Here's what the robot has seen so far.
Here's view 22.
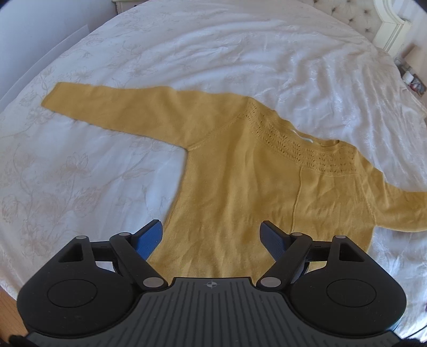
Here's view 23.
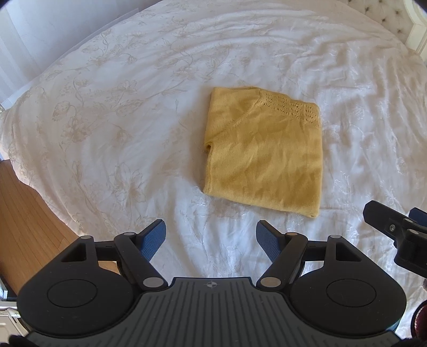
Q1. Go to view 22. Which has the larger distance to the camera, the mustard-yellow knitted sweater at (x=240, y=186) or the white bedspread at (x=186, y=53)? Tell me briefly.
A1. the white bedspread

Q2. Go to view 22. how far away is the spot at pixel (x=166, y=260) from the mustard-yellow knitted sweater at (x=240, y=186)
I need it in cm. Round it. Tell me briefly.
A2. The distance is about 17 centimeters.

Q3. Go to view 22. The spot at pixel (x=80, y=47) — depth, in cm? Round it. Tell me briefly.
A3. Roughly 42 centimeters from the viewpoint.

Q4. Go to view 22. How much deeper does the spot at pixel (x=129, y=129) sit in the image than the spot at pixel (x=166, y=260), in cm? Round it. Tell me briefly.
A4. 8 centimeters.

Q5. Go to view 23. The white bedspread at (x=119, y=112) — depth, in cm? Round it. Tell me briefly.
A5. 37 centimeters.

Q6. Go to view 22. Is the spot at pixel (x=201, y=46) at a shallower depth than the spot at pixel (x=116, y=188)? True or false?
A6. False

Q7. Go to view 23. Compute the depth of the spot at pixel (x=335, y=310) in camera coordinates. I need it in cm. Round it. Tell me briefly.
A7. About 4 centimeters.

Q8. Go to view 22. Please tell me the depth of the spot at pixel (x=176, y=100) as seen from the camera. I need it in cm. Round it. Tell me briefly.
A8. The depth is 38 centimeters.

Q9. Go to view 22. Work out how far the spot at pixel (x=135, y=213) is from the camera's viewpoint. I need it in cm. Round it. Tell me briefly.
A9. Maybe 28 centimeters.

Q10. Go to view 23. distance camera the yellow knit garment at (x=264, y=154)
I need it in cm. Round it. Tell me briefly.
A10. Around 32 centimeters.

